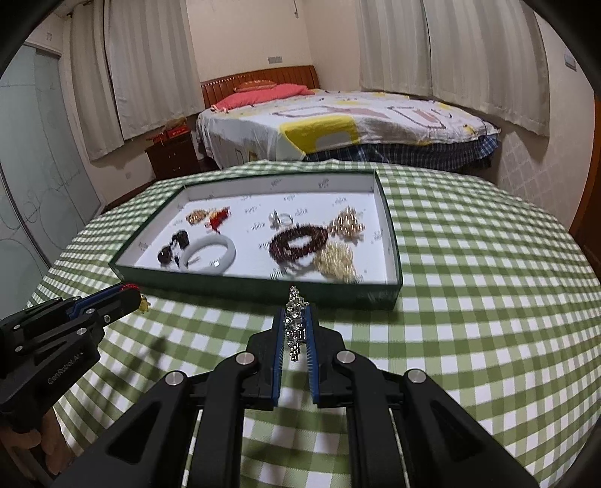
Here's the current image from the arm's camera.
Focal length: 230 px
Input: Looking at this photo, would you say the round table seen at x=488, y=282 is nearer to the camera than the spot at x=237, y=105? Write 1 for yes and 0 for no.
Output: 1
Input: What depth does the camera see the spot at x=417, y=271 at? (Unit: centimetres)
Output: It's 20.2 cm away.
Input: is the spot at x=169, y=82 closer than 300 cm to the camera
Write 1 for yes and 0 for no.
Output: 1
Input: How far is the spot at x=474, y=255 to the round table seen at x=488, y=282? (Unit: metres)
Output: Somewhere around 0.041 m.
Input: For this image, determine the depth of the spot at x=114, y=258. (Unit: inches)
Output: 9.4 in.
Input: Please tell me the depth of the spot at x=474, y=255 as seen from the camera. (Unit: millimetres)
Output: 203 mm or so.
